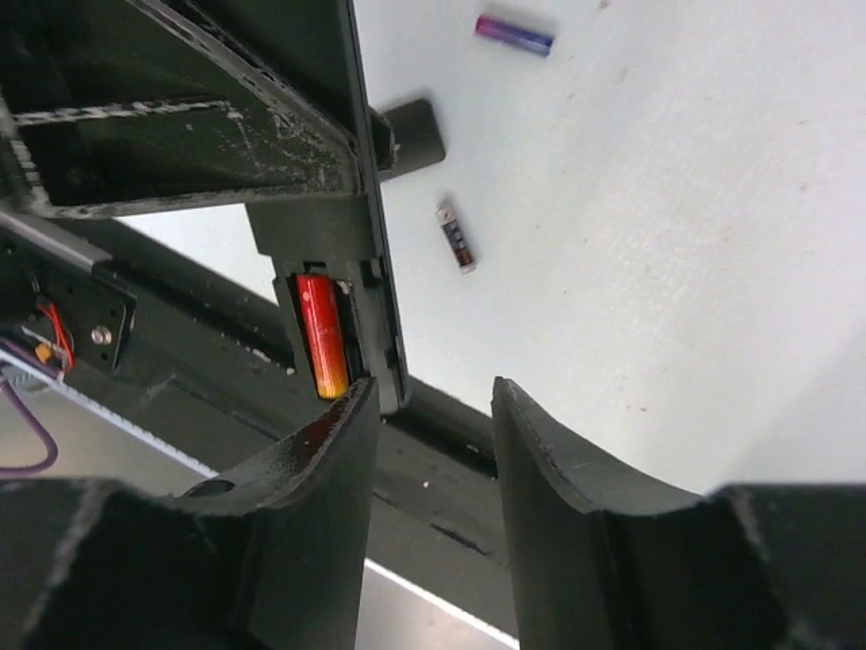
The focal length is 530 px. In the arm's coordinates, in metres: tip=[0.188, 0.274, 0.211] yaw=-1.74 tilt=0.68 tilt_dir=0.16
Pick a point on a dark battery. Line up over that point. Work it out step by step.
Dark battery: at (459, 233)
Spot straight below the gripper: (517, 281)
Error right in the image ≈ -0.034 m
Error up in the image ≈ 0.030 m
Image right, in the arm's axes = (cos(yaw), sin(yaw)) = (cos(-1.74), sin(-1.74)) = (-0.168, -0.986)
Image up, in the arm's axes = (-sin(yaw), cos(yaw)) = (0.986, -0.168)
Move = error right × image right + error up × image up = -0.034 × (-0.168, -0.986) + 0.030 × (0.986, -0.168) = (0.035, 0.028) m
Goal = tip + move = (0.188, 0.274) + (0.035, 0.028) = (0.223, 0.302) m
Distance to move = √(0.035² + 0.028²) = 0.045 m
Lined up before the move (within 0.02 m)? 0.045 ≥ 0.02, so no
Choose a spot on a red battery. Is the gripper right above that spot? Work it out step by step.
Red battery: at (318, 333)
Spot straight below the gripper: (517, 281)
Error right in the image ≈ -0.037 m
Error up in the image ≈ 0.013 m, after correcting for the viewing angle (in raw pixels, the point is below the landing spot)
Image right, in the arm's axes = (cos(yaw), sin(yaw)) = (cos(-1.74), sin(-1.74)) = (-0.168, -0.986)
Image up, in the arm's axes = (-sin(yaw), cos(yaw)) = (0.986, -0.168)
Move = error right × image right + error up × image up = -0.037 × (-0.168, -0.986) + 0.013 × (0.986, -0.168) = (0.019, 0.034) m
Goal = tip + move = (0.188, 0.274) + (0.019, 0.034) = (0.207, 0.308) m
Distance to move = √(0.019² + 0.034²) = 0.039 m
Lined up (within 0.02 m)? 0.039 ≥ 0.02, so no
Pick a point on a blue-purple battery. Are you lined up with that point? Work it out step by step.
Blue-purple battery: at (514, 34)
Spot straight below the gripper: (517, 281)
Error right in the image ≈ -0.002 m
Error up in the image ≈ 0.137 m
Image right, in the arm's axes = (cos(yaw), sin(yaw)) = (cos(-1.74), sin(-1.74)) = (-0.168, -0.986)
Image up, in the arm's axes = (-sin(yaw), cos(yaw)) = (0.986, -0.168)
Move = error right × image right + error up × image up = -0.002 × (-0.168, -0.986) + 0.137 × (0.986, -0.168) = (0.135, -0.021) m
Goal = tip + move = (0.188, 0.274) + (0.135, -0.021) = (0.323, 0.253) m
Distance to move = √(0.135² + (-0.021)²) = 0.137 m
Lined up (within 0.02 m)? 0.137 ≥ 0.02, so no
